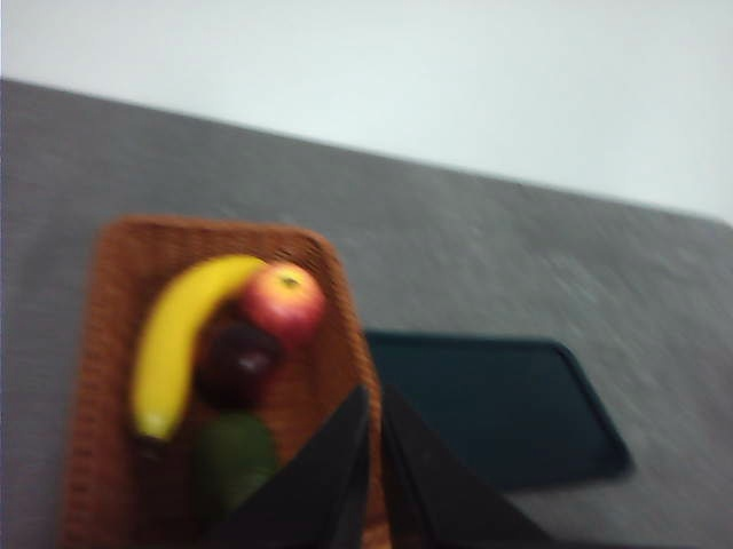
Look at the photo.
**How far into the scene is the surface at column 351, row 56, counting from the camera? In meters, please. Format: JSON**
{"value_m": 0.680}

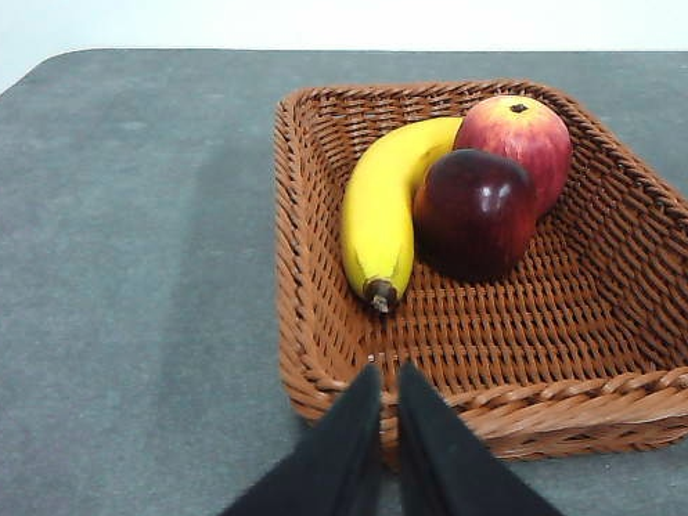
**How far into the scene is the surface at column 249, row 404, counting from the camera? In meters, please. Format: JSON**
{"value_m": 0.275}

